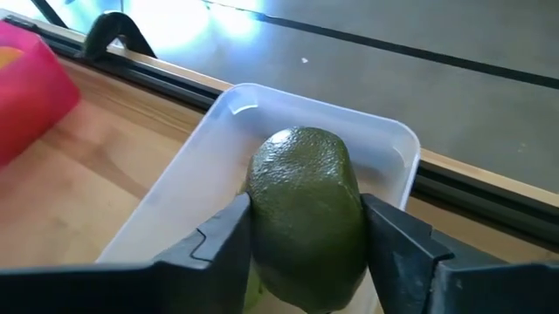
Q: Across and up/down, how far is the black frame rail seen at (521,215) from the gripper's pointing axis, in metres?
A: 0.135 metres to the right, then 0.038 metres down
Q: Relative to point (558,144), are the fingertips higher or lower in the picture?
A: lower
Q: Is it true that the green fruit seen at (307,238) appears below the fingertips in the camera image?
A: yes
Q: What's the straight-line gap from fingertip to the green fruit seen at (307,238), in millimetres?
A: 21 millimetres
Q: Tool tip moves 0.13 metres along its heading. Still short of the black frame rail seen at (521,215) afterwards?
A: no
